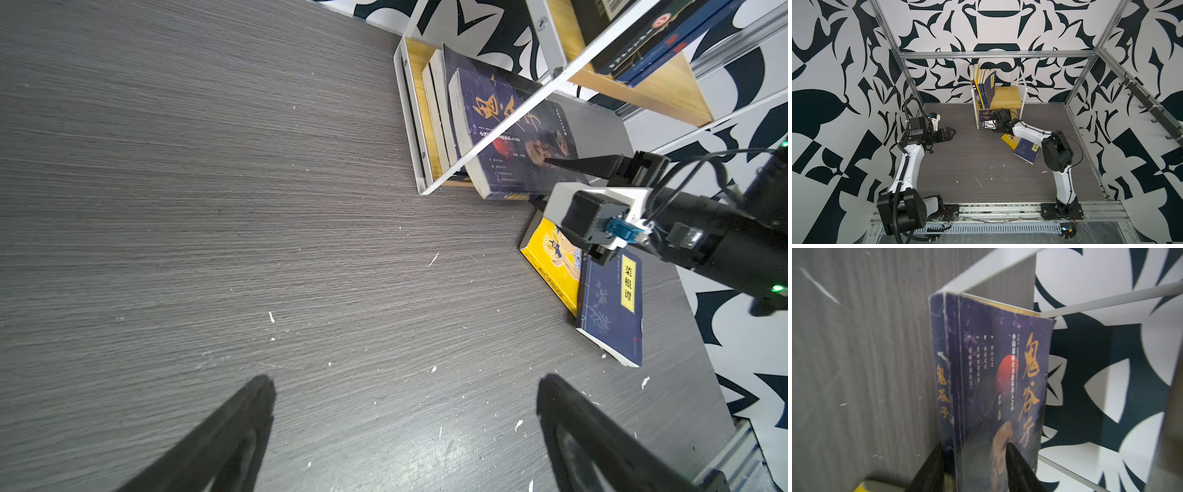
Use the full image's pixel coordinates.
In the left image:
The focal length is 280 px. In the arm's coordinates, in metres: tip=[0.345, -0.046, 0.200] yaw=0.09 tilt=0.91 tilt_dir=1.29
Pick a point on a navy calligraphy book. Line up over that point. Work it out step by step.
Navy calligraphy book: pixel (511, 140)
Where the gripper would land: (314, 366)
Gap right in the picture: about 0.196 m
Gap up in the picture: about 0.234 m
Picture right, in the arm's axes = (cos(yaw), sin(yaw)) = (cos(0.09), sin(0.09)) = (0.996, 0.090)
Picture up, in the arm's axes = (-sin(yaw), cos(yaw)) = (-0.090, 0.996)
Move = gap right * picture right + gap up * picture up = 0.196 * (0.996, 0.090) + 0.234 * (-0.090, 0.996) = (0.174, 0.251) m
Target = tip + move = (0.345, -0.046) + (0.174, 0.251) = (0.519, 0.205) m
Distance to move = sqrt(0.174^2 + 0.251^2) = 0.305 m
Already lined up (within 0.02 m)? 0.305 >= 0.02, so no
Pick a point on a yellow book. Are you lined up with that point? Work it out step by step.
Yellow book: pixel (554, 263)
Where the gripper would land: (314, 366)
Gap right in the picture: about 0.342 m
Gap up in the picture: about 0.124 m
Picture right, in the arm's axes = (cos(yaw), sin(yaw)) = (cos(0.09), sin(0.09)) = (0.996, 0.090)
Picture up, in the arm's axes = (-sin(yaw), cos(yaw)) = (-0.090, 0.996)
Move = gap right * picture right + gap up * picture up = 0.342 * (0.996, 0.090) + 0.124 * (-0.090, 0.996) = (0.329, 0.154) m
Target = tip + move = (0.345, -0.046) + (0.329, 0.154) = (0.674, 0.108) m
Distance to move = sqrt(0.329^2 + 0.154^2) = 0.363 m
Lined up (within 0.02 m)? 0.363 >= 0.02, so no
